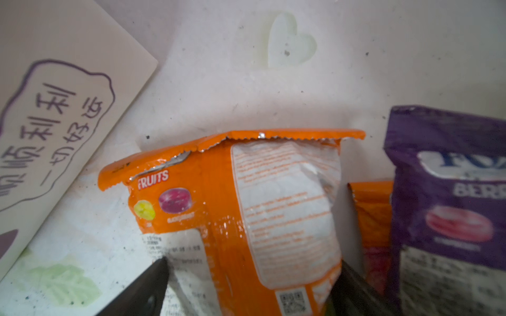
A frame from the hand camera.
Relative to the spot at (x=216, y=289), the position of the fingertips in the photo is higher.
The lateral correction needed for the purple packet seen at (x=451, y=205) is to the right.
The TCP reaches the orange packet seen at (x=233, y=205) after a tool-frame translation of 0.5cm left, 4.1cm up and 0.2cm back.
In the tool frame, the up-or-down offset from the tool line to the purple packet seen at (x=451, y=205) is 4.4cm up.
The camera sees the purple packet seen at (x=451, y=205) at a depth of 6.9cm.
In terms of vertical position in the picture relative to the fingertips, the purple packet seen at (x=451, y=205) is further up.
